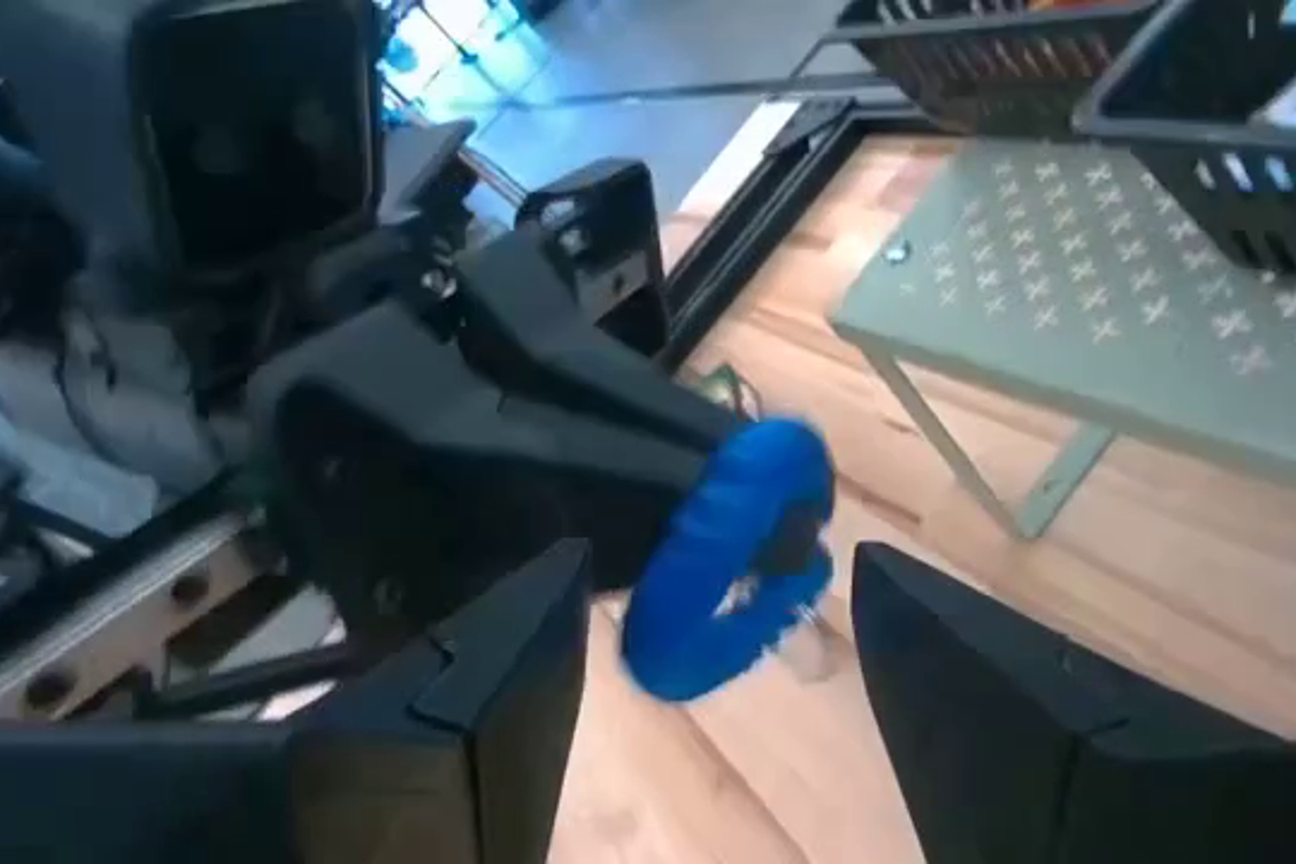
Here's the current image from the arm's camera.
Can you see a blue coil? True or false?
true
